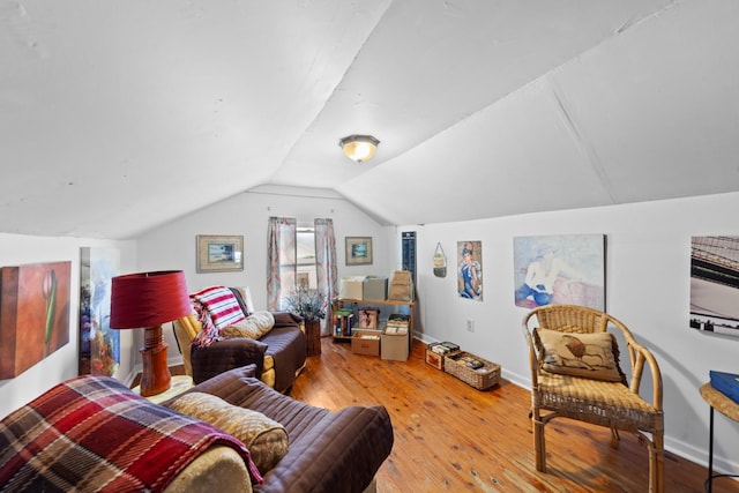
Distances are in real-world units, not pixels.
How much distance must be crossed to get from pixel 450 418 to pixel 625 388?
1.12 m

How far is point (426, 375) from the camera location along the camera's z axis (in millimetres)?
2797

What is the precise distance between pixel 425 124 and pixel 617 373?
1.98m

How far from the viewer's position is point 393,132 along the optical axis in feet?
6.32

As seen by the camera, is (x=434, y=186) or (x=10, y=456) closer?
(x=10, y=456)

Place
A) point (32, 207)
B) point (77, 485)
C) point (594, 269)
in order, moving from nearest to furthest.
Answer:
point (77, 485), point (32, 207), point (594, 269)

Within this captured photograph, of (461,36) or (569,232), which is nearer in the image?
(461,36)

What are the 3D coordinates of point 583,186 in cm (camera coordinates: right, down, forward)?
(148, -41, 192)

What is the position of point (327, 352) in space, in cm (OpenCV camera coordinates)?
(-52, 131, 343)

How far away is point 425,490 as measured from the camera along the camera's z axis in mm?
1528

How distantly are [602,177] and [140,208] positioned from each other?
2.94 meters

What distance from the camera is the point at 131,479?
1.75 feet

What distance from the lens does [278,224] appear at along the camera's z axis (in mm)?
3670

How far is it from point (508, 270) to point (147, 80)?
9.40 ft

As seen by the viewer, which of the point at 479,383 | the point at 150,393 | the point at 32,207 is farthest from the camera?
the point at 479,383

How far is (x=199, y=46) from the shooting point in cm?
70

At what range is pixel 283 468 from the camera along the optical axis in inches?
34.5

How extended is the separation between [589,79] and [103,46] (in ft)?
5.56

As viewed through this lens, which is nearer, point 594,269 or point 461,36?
point 461,36

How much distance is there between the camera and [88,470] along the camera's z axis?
1.85ft

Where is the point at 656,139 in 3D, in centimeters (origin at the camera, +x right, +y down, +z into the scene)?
(144, -54, 140)

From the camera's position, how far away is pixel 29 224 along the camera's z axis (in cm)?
110

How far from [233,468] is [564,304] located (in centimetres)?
249
